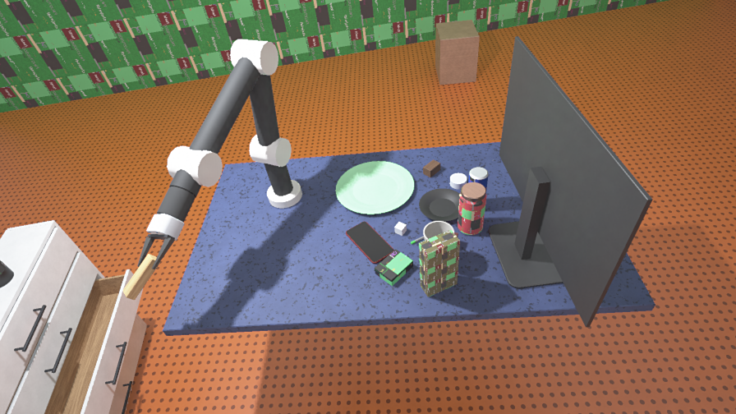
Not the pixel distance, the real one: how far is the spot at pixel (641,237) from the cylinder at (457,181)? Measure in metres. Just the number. 1.33
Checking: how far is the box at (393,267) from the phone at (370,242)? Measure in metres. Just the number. 0.13
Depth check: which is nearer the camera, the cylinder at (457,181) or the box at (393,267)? box
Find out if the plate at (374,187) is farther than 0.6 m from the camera Yep.
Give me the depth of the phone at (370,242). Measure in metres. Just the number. 1.24
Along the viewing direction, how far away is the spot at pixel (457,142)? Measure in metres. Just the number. 2.81
